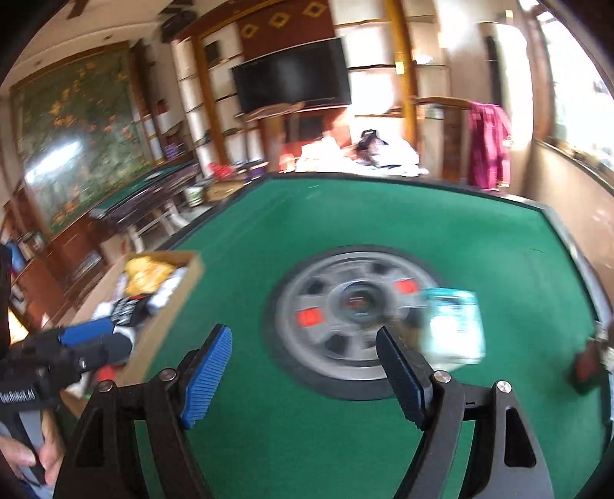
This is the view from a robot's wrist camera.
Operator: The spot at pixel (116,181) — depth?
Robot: 85.0 inches
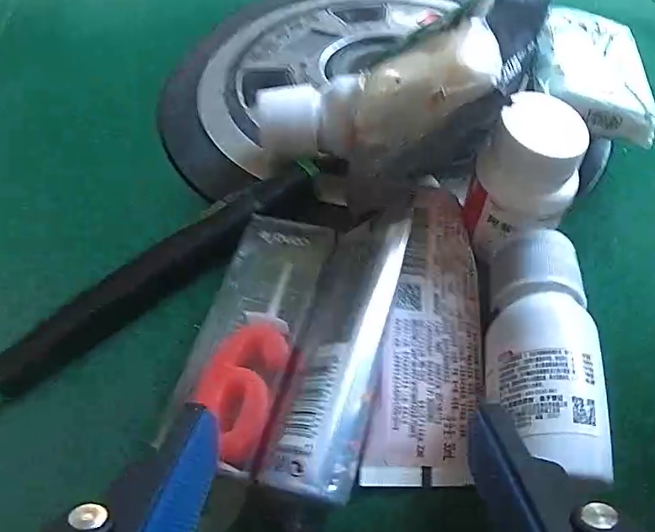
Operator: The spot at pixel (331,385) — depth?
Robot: 5.2 inches
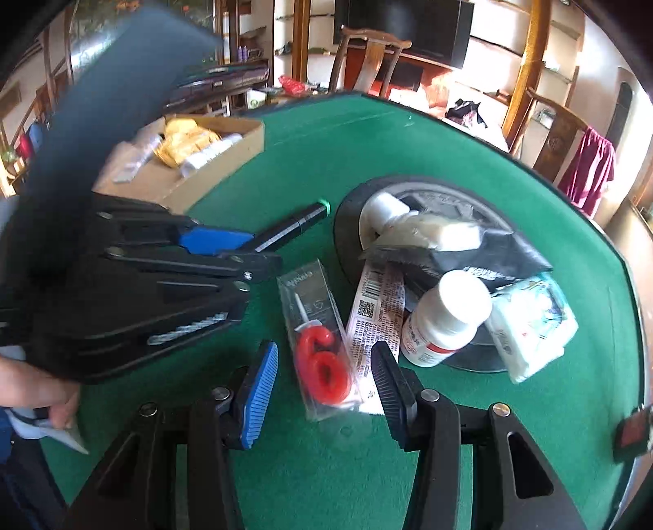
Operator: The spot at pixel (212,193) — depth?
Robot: 8.9 inches
